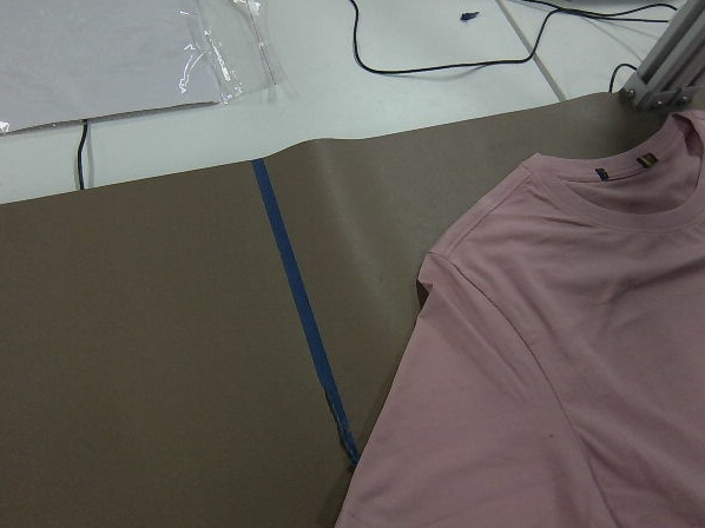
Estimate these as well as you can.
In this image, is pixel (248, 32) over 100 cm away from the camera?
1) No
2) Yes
1) No
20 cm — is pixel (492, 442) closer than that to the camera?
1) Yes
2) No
2) No
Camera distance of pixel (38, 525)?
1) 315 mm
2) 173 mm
1) 315 mm
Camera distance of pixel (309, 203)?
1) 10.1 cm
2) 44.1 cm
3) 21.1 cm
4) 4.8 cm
2) 44.1 cm
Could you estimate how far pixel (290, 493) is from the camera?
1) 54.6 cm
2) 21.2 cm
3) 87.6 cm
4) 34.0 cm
4) 34.0 cm
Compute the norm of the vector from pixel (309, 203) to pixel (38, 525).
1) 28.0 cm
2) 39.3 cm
1) 28.0 cm
